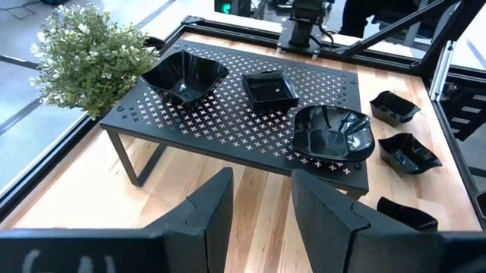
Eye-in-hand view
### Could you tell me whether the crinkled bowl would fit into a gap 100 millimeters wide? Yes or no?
Yes

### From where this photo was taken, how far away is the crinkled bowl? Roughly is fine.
288 millimeters

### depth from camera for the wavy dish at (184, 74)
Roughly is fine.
358 millimeters

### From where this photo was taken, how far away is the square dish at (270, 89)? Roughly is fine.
340 millimeters

